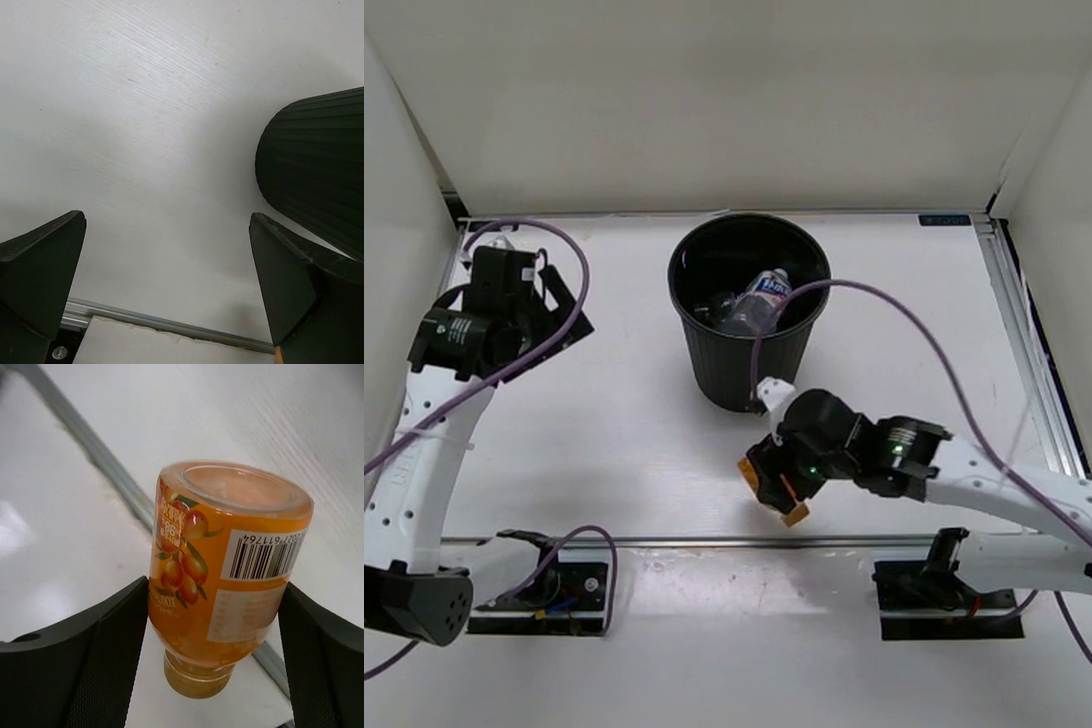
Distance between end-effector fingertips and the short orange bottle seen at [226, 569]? The gap between the jaw tips and the short orange bottle seen at [226, 569] is about 47 mm.
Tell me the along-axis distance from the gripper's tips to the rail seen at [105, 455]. Along where the gripper points, the separation between its tips and the rail seen at [105, 455] is 140 mm.
